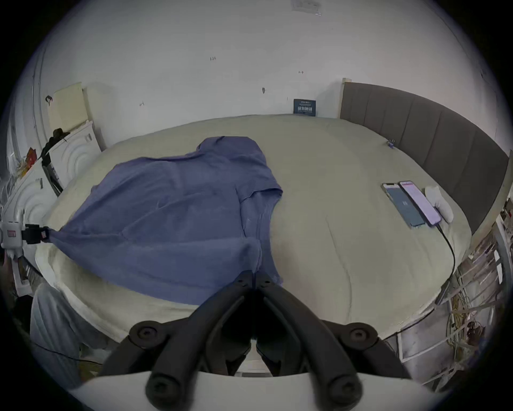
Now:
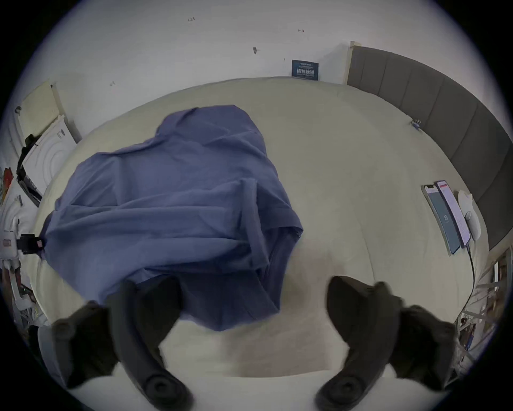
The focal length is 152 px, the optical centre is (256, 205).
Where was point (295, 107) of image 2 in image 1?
[290, 139]
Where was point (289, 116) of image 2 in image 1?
[285, 145]
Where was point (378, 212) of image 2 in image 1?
[334, 193]
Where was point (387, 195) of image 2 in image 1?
[344, 186]
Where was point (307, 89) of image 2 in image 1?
[303, 125]
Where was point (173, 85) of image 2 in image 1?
[196, 115]
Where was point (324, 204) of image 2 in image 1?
[298, 188]
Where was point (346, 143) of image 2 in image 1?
[320, 160]
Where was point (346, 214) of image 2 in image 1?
[312, 193]
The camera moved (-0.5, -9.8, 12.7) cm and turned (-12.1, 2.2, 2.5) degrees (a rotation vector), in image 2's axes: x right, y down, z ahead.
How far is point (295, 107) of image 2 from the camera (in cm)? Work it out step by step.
Match in image 1: (290, 139)
Lens distortion: too large to triangulate
Depth ≈ 31.3 cm
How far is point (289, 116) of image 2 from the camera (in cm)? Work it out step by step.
Match in image 1: (285, 145)
Lens distortion: too large to triangulate
Depth ≈ 27.8 cm
